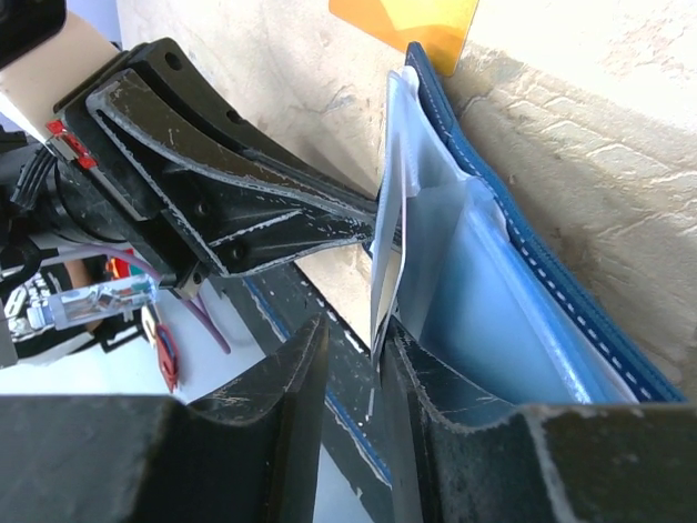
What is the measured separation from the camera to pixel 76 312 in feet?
2.236

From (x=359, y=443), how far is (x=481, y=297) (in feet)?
0.570

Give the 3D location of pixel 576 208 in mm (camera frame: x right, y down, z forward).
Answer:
(70, -16, 132)

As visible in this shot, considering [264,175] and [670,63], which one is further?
[264,175]

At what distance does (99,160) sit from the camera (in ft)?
0.535

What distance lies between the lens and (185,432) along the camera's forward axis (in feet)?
0.108

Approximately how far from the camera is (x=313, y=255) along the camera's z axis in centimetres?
27.6

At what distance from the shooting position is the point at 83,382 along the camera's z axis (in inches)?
103.60

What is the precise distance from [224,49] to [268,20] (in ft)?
0.233

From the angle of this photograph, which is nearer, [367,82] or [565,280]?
[565,280]

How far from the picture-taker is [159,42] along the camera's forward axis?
0.178 m

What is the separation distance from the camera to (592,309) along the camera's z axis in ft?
0.382

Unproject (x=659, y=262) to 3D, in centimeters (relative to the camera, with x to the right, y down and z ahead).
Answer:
(8.5, 0.0, 11.6)

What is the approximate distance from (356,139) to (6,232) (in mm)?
170

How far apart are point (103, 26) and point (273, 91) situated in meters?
0.491

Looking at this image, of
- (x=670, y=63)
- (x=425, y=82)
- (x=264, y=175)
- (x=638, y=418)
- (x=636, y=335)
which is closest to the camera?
(x=638, y=418)

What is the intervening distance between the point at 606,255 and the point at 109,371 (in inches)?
121.68

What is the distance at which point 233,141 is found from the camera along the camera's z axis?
189 mm

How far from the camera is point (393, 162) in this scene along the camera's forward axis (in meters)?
0.155

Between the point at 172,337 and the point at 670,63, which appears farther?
the point at 172,337

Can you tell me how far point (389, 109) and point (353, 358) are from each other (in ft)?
0.497

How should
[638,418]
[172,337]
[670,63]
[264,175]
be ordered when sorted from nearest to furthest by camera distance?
[638,418], [670,63], [264,175], [172,337]

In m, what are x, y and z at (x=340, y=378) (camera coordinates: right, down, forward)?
(-0.005, 0.075, 0.280)
